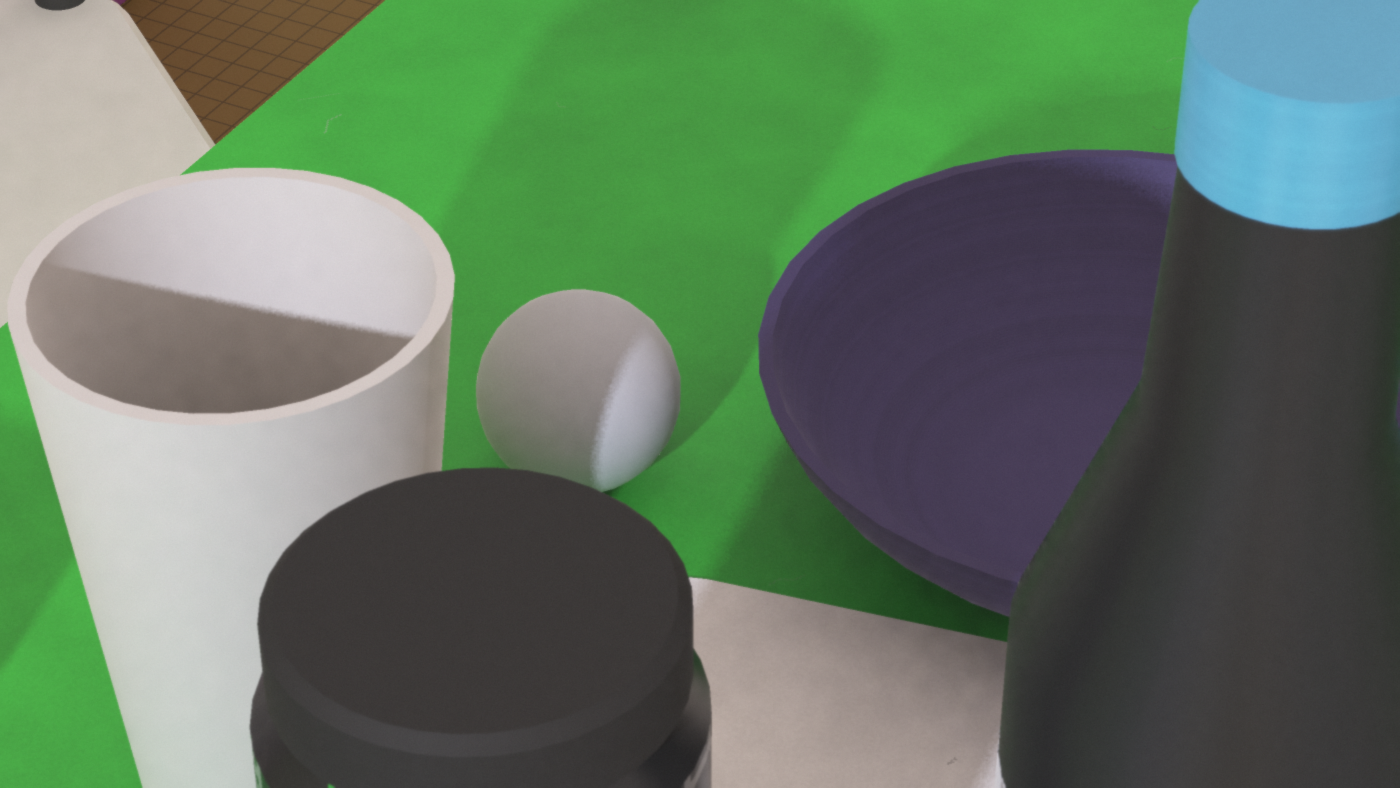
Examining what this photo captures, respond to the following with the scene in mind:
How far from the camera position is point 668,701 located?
1.328 ft

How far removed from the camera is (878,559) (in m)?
0.648

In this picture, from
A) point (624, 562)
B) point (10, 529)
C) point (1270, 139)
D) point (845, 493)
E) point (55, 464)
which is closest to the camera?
point (1270, 139)

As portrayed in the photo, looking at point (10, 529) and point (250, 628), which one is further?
point (10, 529)

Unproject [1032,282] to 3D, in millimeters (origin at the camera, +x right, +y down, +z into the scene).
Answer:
(74, -25, 698)

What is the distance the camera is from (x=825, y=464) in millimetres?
636

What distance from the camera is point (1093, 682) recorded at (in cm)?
40.3

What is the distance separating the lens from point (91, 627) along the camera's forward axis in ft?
2.067

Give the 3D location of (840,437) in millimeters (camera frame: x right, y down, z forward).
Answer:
(29, 9, 652)

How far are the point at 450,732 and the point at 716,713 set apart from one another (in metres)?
0.223

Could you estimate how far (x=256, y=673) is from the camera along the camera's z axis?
0.540 meters

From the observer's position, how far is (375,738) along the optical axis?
0.391 m

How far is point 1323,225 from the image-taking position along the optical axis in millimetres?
363

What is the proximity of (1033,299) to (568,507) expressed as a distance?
28.9cm

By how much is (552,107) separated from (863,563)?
189 mm

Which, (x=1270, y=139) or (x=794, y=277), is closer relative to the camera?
(x=1270, y=139)

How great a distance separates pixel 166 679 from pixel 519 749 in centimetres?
17.0
